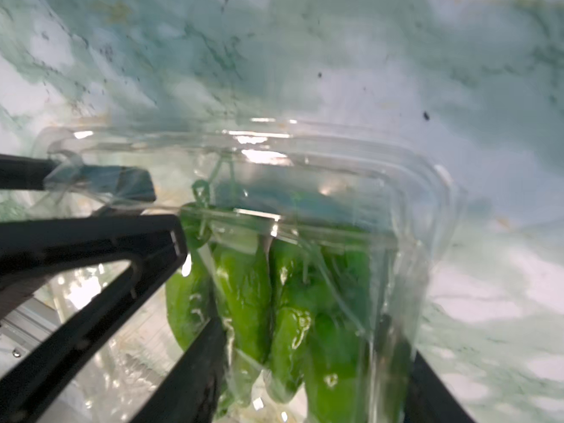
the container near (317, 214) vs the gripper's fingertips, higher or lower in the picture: Higher.
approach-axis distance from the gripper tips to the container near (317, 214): 44mm.
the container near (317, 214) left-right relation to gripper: Right.
